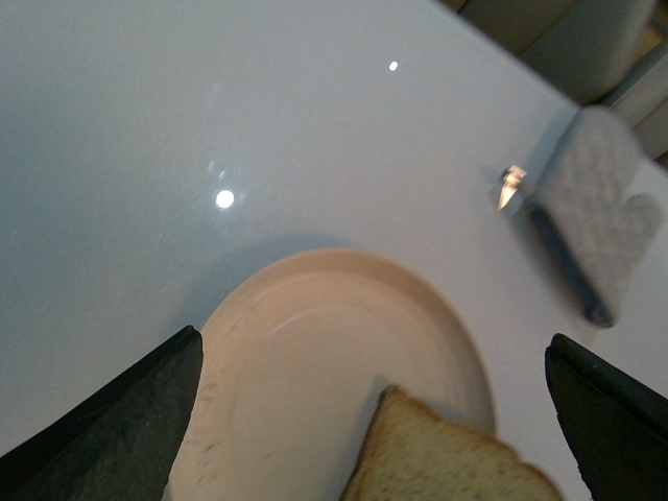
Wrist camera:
Query: how much further forward from the jaw tips to the bread at <438, 463>
Result: roughly 8 cm
Query: Please estimate the fingertips' distance from the plate at <314, 356>.
Result: roughly 19 cm
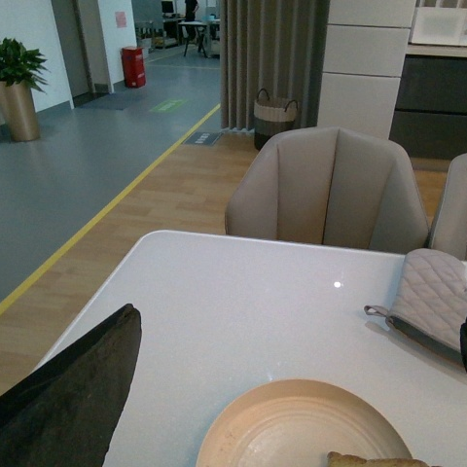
Query: how much further forward from the jaw tips to the plate at <283, 428>
Result: roughly 20 cm
